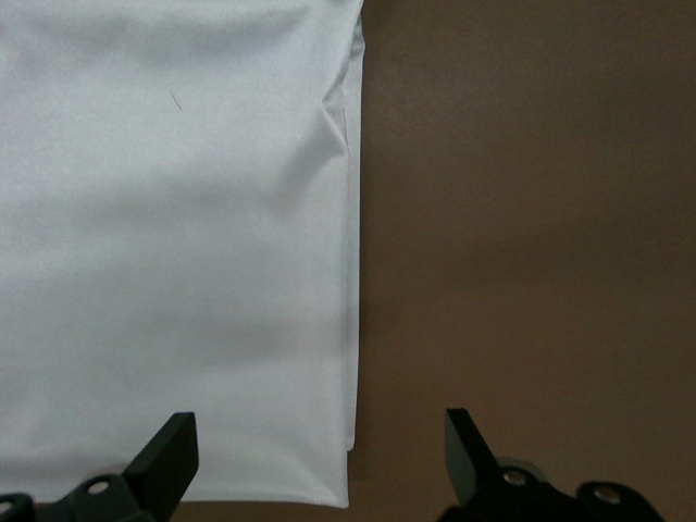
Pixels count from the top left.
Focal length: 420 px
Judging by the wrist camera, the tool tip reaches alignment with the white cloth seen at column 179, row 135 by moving up.
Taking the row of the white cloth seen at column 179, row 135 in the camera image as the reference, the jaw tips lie below it.
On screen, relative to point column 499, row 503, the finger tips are higher.
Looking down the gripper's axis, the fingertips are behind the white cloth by 11 centimeters.
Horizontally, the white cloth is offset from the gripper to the left.
